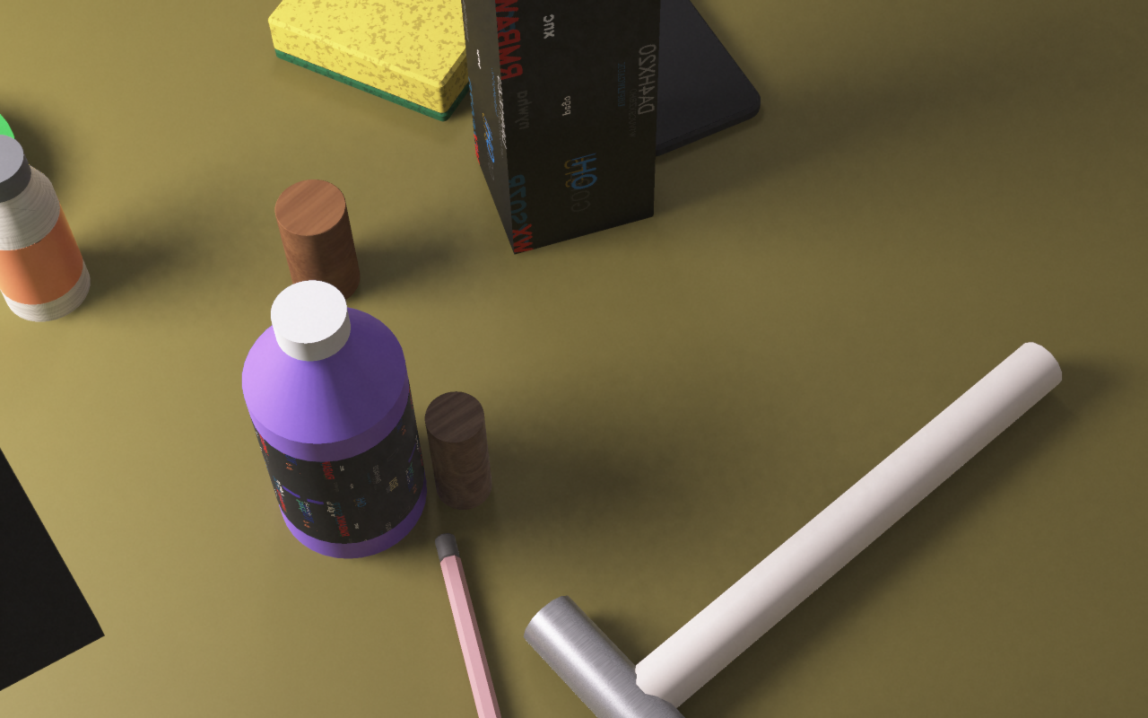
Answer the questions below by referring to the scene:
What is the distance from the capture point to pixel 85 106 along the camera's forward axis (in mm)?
969

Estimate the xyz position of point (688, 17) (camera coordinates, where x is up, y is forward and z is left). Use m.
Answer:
(0.186, 0.985, -0.062)

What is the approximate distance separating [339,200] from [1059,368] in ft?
1.139

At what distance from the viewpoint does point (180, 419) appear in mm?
861

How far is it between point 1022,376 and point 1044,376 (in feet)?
0.037

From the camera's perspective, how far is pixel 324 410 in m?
0.727

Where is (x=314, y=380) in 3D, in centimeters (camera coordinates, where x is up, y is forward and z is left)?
(-0.8, 72.2, 10.4)

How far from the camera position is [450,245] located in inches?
35.99

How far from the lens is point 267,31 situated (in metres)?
0.996

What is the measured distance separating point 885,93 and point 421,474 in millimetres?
340

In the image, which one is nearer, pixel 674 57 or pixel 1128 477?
pixel 1128 477

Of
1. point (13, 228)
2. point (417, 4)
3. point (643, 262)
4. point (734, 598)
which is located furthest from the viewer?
point (417, 4)

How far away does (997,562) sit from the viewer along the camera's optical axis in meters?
0.812

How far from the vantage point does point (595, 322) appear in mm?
887

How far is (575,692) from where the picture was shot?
76.7 centimetres

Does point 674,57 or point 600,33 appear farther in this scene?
point 674,57

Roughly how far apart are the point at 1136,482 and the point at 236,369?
0.429m
